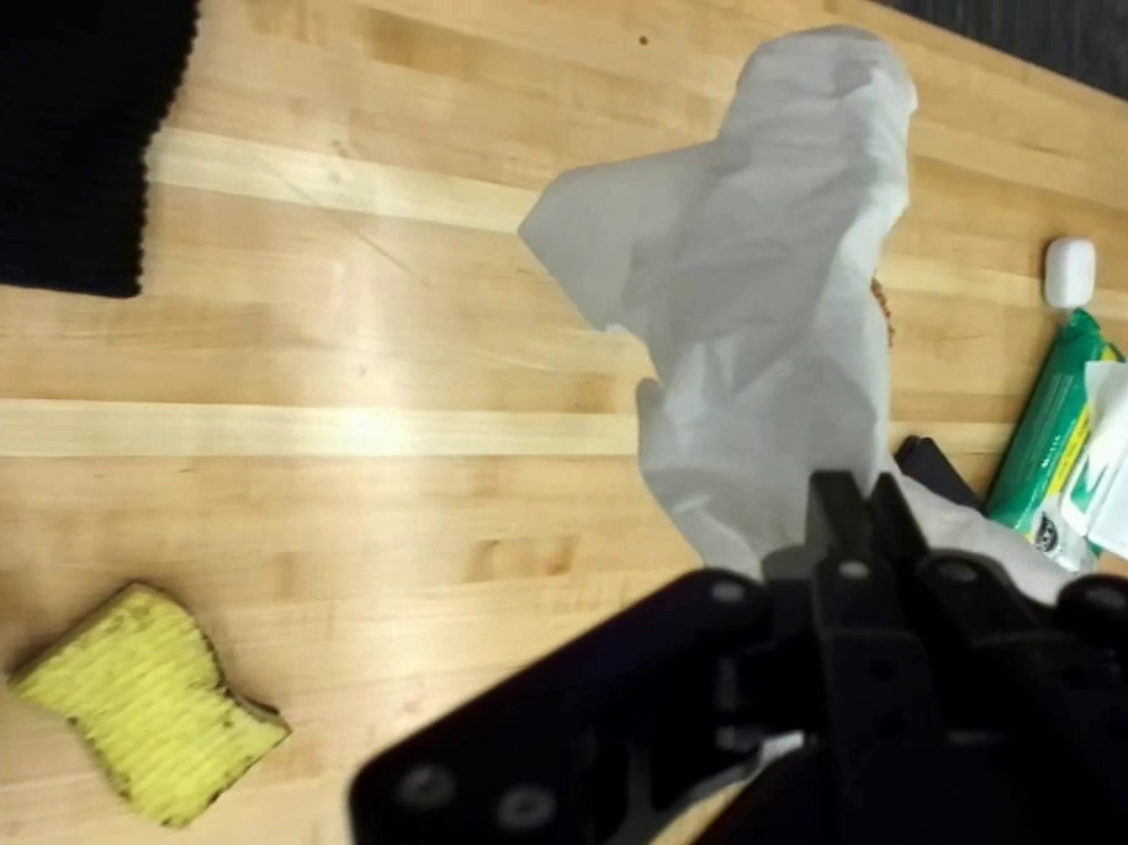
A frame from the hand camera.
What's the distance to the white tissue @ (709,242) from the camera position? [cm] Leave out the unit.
19.1

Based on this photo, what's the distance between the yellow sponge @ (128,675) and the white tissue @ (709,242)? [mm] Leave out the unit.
389

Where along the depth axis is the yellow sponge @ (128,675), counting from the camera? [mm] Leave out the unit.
426

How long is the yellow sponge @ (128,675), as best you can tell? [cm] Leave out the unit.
11.0

